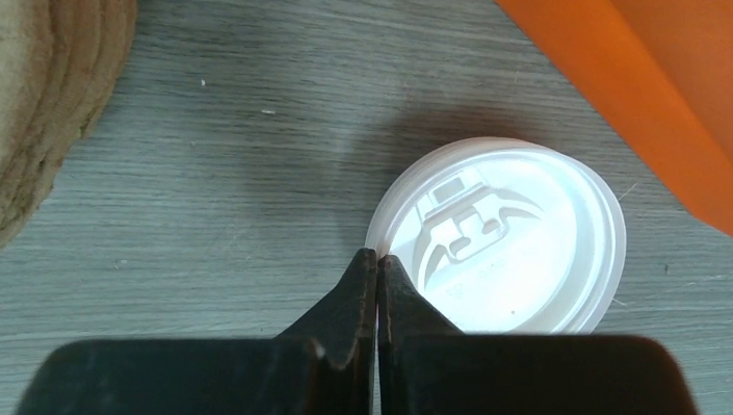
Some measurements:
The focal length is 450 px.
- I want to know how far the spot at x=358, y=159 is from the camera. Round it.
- The spot at x=358, y=159 sits about 16 centimeters away.
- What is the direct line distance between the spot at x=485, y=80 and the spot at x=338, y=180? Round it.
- I get 6 centimeters.
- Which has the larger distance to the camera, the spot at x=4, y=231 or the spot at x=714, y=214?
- The spot at x=714, y=214 is further away.
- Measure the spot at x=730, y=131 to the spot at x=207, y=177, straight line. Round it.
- I get 16 centimeters.
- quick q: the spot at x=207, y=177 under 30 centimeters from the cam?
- Yes.
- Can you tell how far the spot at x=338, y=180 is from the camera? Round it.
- Around 17 centimeters.
